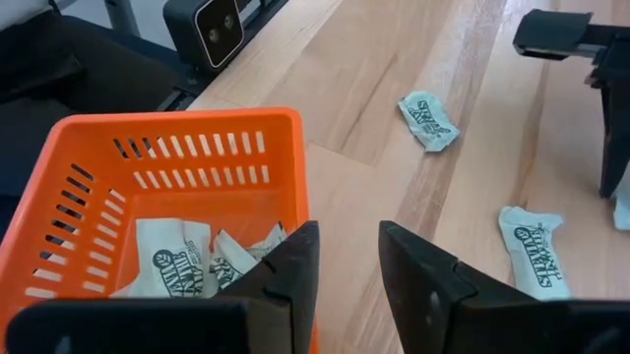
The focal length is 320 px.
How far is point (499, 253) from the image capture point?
0.176 metres

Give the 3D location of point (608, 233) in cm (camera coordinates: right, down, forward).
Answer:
(17.0, 3.1, 18.4)

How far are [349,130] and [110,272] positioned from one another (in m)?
0.161

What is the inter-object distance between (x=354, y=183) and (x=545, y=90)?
0.173 m

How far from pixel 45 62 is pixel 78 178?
1.490 ft

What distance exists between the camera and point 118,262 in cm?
16.7

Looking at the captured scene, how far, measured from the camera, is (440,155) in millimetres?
208

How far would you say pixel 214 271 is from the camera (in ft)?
0.514

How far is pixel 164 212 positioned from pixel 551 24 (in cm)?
24.1

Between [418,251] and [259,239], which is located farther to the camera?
[259,239]

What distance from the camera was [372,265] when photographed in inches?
6.72

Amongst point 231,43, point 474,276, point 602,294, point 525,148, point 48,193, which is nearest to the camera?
point 474,276

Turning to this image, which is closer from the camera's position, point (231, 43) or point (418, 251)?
point (418, 251)

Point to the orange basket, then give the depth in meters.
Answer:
(178,156), 0.166 meters

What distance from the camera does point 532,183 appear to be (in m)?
0.200

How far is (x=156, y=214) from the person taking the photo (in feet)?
0.589

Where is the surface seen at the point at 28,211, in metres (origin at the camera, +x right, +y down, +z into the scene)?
(-0.115, 0.012, 0.126)

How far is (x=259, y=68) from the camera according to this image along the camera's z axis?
0.800 ft
